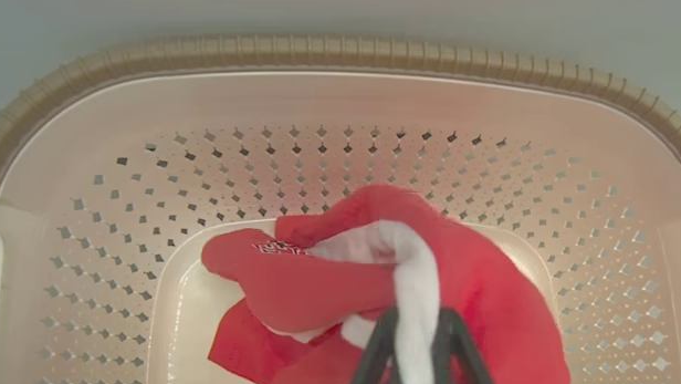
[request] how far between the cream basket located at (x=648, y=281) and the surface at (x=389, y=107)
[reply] 12.4 cm.
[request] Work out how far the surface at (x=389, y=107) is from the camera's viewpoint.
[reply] 21.3 cm.
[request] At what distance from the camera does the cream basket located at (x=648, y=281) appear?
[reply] 20.2 cm.
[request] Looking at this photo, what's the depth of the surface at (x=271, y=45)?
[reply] 19.4 cm.
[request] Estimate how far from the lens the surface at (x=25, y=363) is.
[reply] 20.8 cm.
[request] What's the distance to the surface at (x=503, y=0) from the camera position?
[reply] 19.4 cm.
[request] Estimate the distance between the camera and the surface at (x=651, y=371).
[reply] 19.8 cm.
